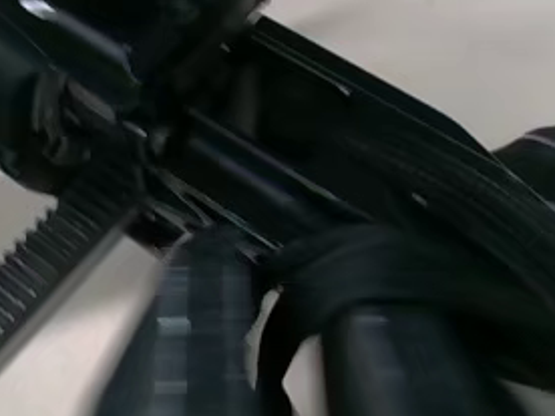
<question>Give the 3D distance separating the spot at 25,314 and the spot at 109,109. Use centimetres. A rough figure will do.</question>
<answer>3 centimetres.</answer>
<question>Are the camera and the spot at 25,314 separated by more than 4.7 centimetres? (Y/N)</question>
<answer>Y.</answer>
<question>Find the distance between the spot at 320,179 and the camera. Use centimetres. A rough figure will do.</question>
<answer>10 centimetres.</answer>
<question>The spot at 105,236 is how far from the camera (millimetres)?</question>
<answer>118 millimetres.</answer>
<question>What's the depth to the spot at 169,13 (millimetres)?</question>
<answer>101 millimetres.</answer>
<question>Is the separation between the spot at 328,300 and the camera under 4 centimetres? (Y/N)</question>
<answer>N.</answer>
